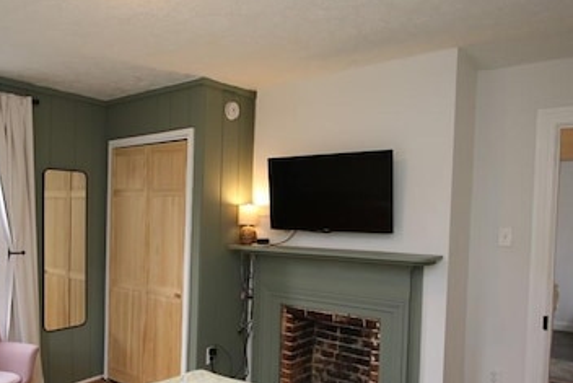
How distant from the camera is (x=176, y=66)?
3.34 m

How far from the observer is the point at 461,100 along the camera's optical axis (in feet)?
10.9

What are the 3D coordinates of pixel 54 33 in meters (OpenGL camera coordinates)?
(-1.26, 0.86, -2.68)

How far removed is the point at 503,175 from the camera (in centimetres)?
350

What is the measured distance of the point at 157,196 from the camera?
3.91 m

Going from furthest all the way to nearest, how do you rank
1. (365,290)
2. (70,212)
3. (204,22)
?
(70,212) > (365,290) > (204,22)

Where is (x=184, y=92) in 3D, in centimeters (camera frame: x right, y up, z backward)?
(-77, 73, -377)

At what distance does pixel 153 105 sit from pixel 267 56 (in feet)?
3.94

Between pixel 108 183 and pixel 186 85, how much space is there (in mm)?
1174

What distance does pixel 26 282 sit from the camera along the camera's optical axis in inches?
138

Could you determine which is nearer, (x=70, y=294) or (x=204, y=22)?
(x=204, y=22)

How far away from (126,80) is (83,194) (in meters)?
1.07

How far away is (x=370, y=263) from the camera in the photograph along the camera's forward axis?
3320mm

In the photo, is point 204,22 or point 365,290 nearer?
point 204,22

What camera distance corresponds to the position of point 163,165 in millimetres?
3891

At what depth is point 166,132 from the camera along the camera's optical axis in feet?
12.6

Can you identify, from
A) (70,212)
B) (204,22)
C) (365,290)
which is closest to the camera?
(204,22)

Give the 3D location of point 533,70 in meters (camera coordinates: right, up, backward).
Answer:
(1.48, 0.72, -3.46)

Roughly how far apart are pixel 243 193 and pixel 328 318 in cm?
114

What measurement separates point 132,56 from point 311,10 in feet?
3.94

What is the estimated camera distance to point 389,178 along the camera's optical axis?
3.32 meters

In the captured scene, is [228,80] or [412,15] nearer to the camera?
[412,15]

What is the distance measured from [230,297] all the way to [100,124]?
1858mm
